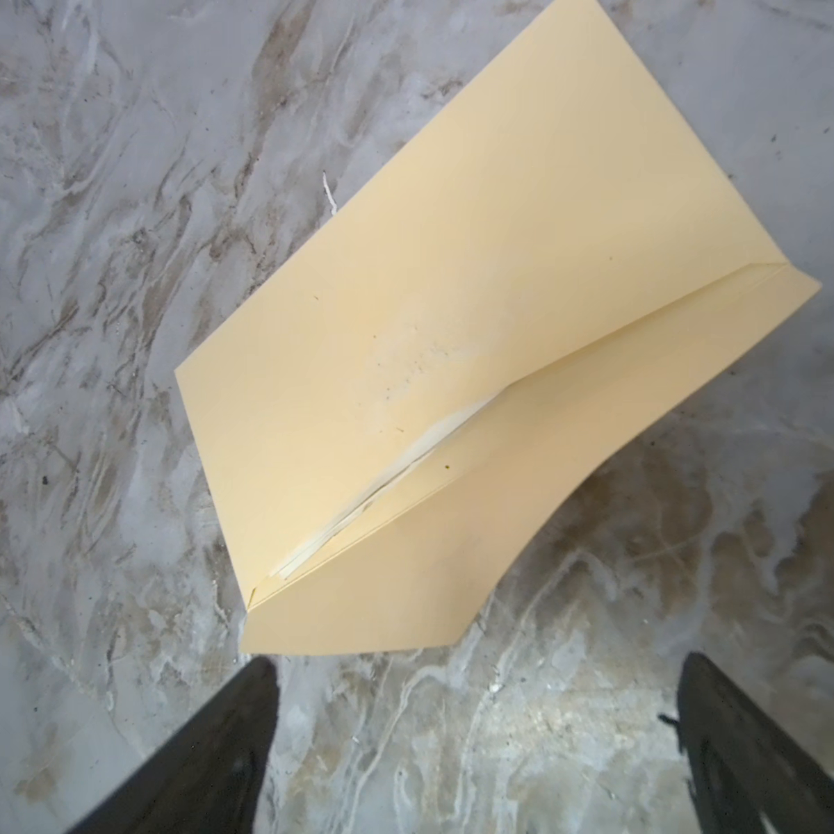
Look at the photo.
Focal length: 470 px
(1) Is the envelope at [551, 270] leftward or rightward of the gripper? Reply in plain English.
Solution: Looks like right.
(2) Up or down from the gripper's aim in the wrist cam: how far to the envelope at [551, 270]? Reply in plain English.
Solution: Target offset 2.3in up.
(3) Measured only along the gripper's pointing direction, how far away from the fingertips is the envelope at [551, 270]? Reply in plain English.
Solution: Still 3.5in.
